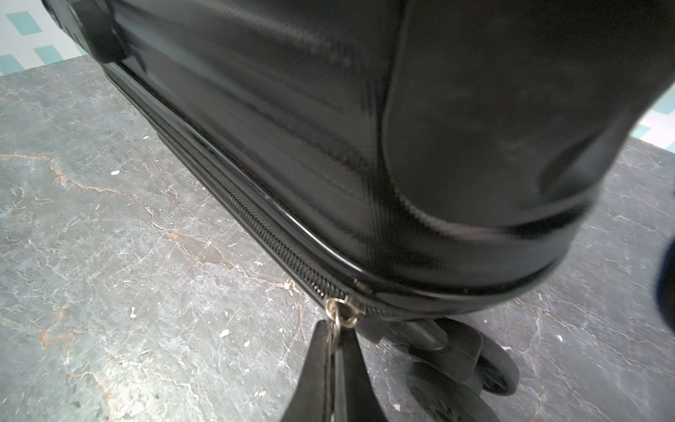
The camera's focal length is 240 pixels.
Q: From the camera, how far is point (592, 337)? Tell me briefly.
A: Looks like 0.188 metres.
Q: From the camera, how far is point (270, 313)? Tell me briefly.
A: Looks like 0.190 metres.
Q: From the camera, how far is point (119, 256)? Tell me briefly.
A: Looks like 0.215 metres.
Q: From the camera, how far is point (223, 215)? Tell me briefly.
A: Looks like 0.244 metres.
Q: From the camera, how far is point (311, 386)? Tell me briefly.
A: Looks like 0.064 metres.
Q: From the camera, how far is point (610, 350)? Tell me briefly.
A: Looks like 0.183 metres.
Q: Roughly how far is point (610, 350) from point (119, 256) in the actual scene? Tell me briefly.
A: roughly 0.415 metres
